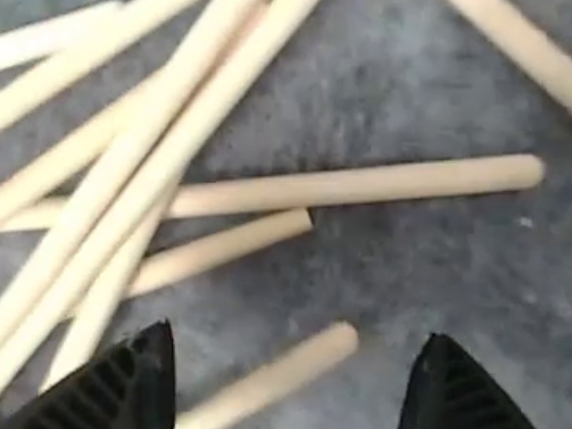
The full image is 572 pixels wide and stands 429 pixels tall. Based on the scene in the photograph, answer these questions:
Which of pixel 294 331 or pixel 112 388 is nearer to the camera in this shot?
pixel 112 388

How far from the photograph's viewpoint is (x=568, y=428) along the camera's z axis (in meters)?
0.143

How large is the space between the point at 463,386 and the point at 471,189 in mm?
37

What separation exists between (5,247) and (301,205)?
6.5cm

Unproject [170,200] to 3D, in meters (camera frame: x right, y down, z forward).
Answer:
(-0.023, -0.003, 0.142)

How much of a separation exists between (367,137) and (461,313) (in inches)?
1.50

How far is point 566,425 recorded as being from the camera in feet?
0.470

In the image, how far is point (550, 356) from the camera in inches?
5.59

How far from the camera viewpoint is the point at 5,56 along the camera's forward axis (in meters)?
0.143

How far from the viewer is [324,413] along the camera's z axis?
0.148 m

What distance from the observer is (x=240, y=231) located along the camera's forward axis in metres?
0.141

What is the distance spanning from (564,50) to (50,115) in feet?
0.331

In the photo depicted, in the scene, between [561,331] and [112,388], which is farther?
[561,331]

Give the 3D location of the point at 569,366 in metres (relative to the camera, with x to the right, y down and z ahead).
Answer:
(0.053, 0.029, 0.142)

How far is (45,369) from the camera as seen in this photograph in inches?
5.93

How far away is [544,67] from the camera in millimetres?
131

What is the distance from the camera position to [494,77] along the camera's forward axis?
13.7 cm

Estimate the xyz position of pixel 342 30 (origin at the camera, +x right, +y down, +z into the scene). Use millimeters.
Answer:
(11, -35, 140)

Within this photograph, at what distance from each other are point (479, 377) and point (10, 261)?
0.097 metres

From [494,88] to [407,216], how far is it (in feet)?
0.092

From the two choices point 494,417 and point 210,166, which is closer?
point 494,417
